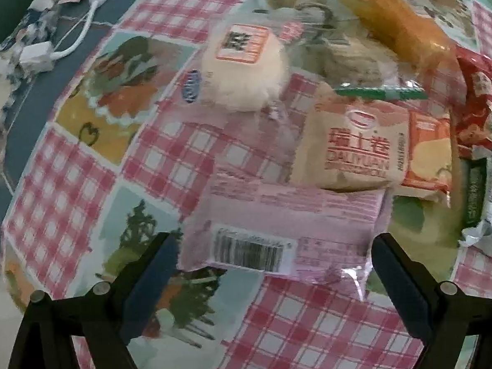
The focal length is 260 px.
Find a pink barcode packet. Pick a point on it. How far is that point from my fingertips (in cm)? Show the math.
Where the fingertips would meet: at (272, 232), depth ≈ 13.1 cm
Pink barcode packet: at (309, 235), depth ≈ 10.9 cm
Forward = object depth - fingertip depth = 10.9 - 13.1 = -2.2 cm
Right of the fingertips ≈ 1.6 cm
Down from the fingertips ≈ -0.4 cm
Straight-line distance = √(forward² + right² + down²) = √((-2.2)² + 1.6² + (-0.4)²) = 2.7 cm
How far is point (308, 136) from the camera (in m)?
0.141
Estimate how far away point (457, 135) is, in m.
0.144
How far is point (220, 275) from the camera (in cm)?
13.8
